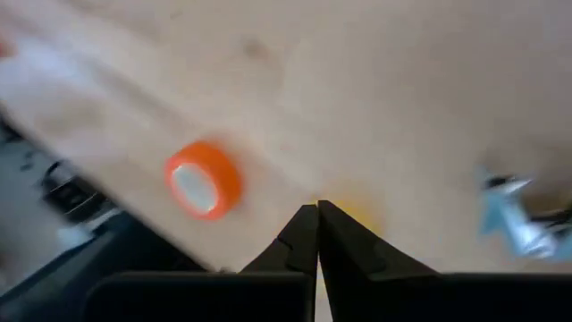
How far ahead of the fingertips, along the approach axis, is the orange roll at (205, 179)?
10.3 centimeters.

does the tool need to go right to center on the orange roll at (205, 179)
No.

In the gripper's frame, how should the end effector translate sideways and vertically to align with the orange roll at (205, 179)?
Left by 7.3 centimeters / down by 3.2 centimeters.

